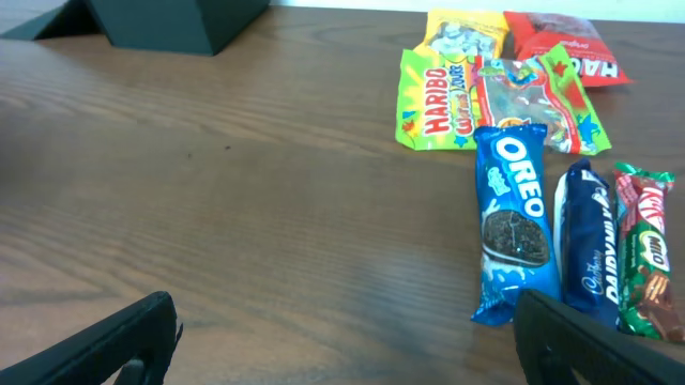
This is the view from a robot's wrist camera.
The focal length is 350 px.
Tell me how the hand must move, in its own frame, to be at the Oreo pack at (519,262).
right by 4.0 inches, down by 1.9 inches, forward by 3.6 inches
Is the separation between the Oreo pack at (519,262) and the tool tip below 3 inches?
no
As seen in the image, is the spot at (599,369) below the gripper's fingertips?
yes
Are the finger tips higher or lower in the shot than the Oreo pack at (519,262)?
lower
